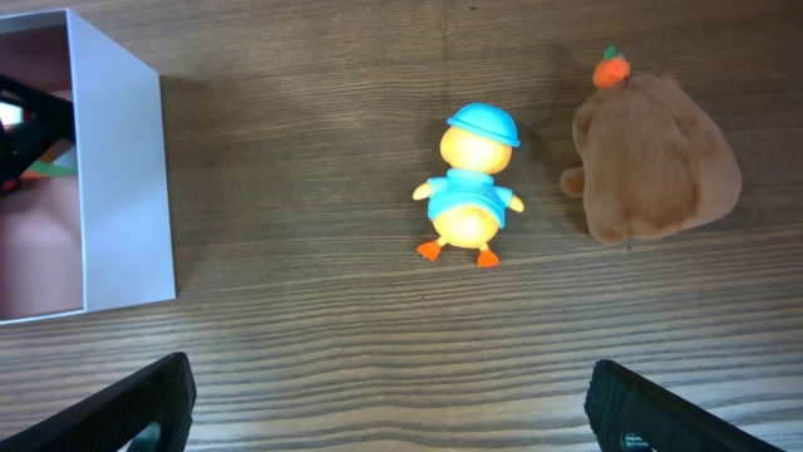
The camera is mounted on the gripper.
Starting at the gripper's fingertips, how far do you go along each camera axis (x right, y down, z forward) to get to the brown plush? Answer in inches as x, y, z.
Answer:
6.1, -2.4, 5.8
